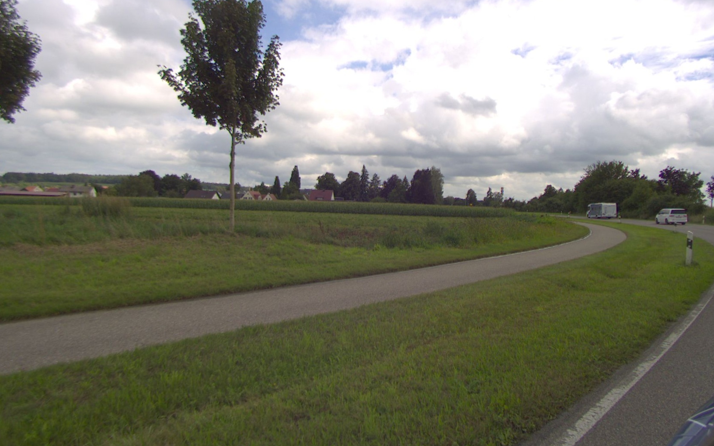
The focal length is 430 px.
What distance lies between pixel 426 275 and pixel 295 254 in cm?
347

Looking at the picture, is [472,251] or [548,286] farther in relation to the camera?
[472,251]

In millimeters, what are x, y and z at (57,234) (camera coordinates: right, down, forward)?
(-7381, 265, 10578)

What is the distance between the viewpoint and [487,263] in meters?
13.0

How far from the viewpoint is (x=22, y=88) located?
44.3 feet

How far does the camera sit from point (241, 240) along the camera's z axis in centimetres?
1198

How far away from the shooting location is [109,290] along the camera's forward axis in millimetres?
7386

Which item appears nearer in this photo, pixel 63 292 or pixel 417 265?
pixel 63 292

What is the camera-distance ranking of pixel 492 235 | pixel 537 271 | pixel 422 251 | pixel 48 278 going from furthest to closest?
pixel 492 235 > pixel 422 251 > pixel 537 271 > pixel 48 278

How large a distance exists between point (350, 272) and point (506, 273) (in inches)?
149

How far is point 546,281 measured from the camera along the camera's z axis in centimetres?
960

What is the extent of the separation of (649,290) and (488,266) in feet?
14.5

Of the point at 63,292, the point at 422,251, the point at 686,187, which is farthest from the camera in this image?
the point at 686,187

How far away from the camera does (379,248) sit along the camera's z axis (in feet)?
48.4

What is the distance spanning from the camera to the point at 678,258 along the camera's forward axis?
1402cm

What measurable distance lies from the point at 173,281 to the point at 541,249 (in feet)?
49.0

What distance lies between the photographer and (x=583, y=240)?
23.6 metres

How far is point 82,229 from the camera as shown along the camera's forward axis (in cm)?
1111

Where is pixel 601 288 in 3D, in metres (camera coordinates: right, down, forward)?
(5.07, 1.30, 8.89)

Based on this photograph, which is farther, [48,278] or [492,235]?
[492,235]

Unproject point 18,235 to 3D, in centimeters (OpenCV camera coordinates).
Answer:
(-781, 27, 989)

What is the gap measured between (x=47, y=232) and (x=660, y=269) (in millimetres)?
15413

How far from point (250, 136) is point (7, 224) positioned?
678 centimetres
